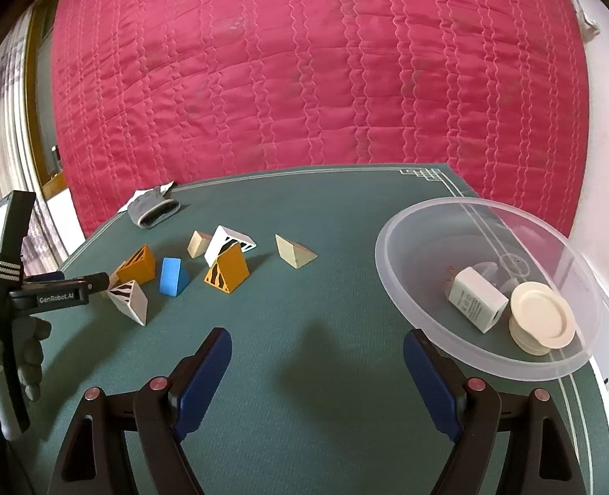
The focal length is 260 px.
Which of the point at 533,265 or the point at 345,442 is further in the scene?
the point at 533,265

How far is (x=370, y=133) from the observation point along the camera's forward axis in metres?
0.48

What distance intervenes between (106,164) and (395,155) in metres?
0.80

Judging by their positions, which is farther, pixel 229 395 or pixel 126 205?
pixel 126 205

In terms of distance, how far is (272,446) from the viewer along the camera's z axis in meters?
0.11

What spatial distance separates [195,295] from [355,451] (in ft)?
0.65

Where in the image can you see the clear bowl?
(399,246)

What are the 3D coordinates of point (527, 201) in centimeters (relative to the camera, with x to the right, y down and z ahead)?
(55.8, -12.7, 45.5)

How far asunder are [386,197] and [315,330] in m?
0.24

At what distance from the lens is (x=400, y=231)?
0.747 ft

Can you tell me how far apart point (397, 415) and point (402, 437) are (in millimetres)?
15

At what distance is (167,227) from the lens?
38.3cm

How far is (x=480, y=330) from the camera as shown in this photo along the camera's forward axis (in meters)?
0.15

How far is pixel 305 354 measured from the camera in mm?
166

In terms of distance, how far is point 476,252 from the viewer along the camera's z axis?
0.728 feet

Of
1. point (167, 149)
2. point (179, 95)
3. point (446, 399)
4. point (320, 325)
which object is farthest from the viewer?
point (167, 149)

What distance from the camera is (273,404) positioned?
0.446 ft

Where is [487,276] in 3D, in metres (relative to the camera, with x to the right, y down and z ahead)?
(0.165, 0.024, 0.187)
